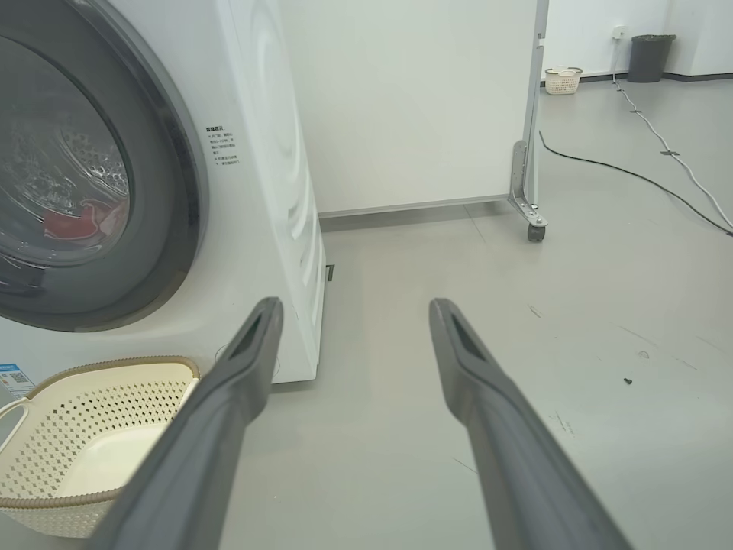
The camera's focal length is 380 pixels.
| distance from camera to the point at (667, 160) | 122.9 centimeters |
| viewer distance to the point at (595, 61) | 217.9 centimeters |
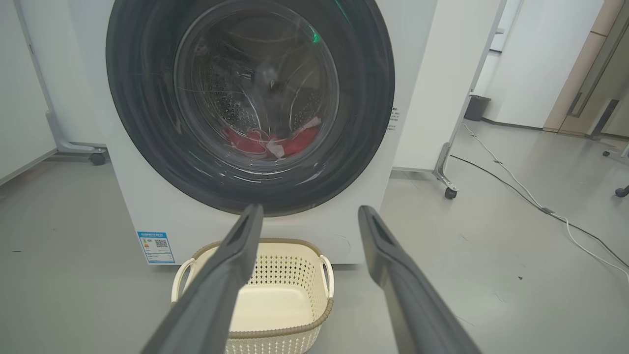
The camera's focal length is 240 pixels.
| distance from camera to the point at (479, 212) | 95.4 centimeters |
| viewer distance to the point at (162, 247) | 51.6 centimeters |
